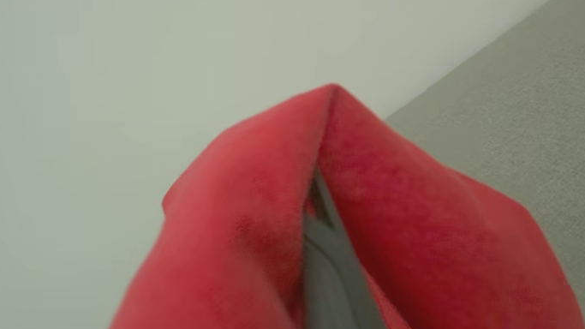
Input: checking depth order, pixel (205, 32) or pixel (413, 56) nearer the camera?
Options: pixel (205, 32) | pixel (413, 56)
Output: pixel (205, 32)
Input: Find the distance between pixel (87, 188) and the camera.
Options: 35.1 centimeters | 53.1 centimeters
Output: 53.1 centimeters
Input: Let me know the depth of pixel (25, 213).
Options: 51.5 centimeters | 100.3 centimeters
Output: 51.5 centimeters
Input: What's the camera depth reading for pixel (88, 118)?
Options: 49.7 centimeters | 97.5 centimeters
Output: 49.7 centimeters
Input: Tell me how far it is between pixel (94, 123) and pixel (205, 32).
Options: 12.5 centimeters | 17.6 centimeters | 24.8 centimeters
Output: 17.6 centimeters
